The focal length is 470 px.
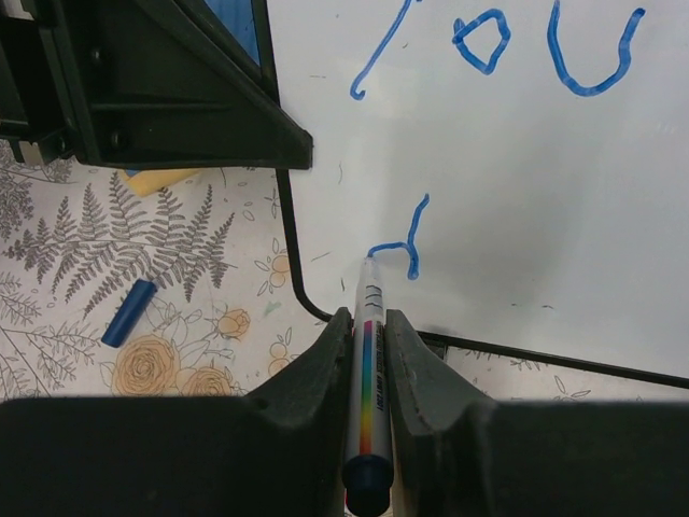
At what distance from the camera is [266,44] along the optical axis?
0.176 m

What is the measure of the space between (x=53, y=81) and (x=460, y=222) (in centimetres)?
15.6

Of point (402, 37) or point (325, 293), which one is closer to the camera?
point (402, 37)

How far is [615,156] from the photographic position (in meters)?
0.157

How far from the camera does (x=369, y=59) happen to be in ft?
0.544

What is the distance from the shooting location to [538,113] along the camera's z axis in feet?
0.516

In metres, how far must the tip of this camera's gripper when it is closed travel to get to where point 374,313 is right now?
0.003

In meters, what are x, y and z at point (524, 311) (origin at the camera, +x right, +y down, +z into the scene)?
(0.081, 0.024, 0.203)

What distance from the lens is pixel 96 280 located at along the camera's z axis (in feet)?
0.981

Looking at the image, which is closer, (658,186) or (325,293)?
(658,186)

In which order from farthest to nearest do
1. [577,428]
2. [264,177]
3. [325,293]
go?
[264,177]
[325,293]
[577,428]

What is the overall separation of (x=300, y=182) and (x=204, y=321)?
11.8cm

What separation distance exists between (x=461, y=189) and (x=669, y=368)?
0.409 ft

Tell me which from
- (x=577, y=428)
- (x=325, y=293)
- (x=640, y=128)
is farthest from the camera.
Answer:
(x=325, y=293)

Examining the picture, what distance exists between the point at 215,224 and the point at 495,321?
181mm

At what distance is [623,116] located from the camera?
0.149 meters

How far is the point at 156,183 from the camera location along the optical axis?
310 millimetres

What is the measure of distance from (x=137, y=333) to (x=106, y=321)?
0.90 inches

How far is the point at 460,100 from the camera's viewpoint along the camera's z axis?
163mm

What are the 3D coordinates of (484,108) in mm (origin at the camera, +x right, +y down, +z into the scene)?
(50, -53, 162)

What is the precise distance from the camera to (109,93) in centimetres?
17.6

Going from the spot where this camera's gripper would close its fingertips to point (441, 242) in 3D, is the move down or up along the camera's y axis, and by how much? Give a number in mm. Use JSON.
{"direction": "up", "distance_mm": 27}

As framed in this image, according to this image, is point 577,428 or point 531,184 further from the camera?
point 531,184

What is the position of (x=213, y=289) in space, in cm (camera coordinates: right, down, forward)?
(-7.7, 1.8, 28.2)

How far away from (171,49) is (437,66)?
3.73 inches

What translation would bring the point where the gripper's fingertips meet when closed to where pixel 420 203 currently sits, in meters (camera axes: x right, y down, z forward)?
(0.023, -0.043, 0.042)

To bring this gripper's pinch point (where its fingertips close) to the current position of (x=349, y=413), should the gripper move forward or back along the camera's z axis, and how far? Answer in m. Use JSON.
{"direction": "back", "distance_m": 0.051}
